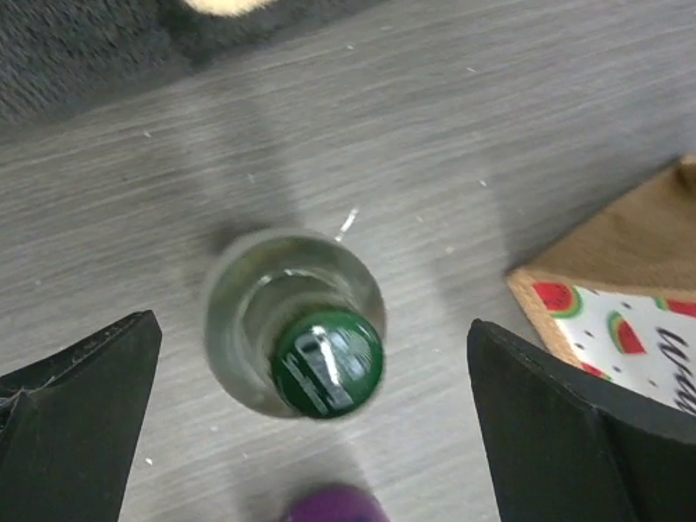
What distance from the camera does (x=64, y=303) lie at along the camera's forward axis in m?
0.263

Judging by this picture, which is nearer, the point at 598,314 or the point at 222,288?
the point at 222,288

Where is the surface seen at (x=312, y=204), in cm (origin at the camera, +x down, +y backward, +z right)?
(-3.0, -29.0, -1.9)

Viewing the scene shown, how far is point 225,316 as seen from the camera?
16.1cm

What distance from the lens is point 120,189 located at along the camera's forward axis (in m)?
0.267

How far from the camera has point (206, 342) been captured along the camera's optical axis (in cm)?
17.0

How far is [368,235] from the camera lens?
298 millimetres

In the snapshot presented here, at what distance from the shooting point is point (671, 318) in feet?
0.770

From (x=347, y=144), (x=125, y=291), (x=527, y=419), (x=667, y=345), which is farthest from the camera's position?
(x=347, y=144)

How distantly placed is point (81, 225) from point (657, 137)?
1.089 ft

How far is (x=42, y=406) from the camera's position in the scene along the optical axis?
8.5 cm

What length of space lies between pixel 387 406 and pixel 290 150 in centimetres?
15.0

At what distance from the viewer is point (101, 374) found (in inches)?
4.26

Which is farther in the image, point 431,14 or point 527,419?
point 431,14

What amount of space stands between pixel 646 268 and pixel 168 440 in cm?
24.8

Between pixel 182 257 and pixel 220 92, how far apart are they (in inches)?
3.40

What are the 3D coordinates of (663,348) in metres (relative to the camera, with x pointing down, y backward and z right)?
(0.039, -0.251, 0.141)

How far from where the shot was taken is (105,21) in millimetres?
128

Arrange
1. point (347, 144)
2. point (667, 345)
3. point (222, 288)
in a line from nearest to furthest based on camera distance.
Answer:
point (222, 288) → point (667, 345) → point (347, 144)

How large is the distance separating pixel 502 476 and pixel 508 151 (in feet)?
0.748

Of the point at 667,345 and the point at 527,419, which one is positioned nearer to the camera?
the point at 527,419

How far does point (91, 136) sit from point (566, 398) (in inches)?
9.85

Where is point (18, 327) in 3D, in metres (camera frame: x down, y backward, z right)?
(0.033, -0.259, -0.162)
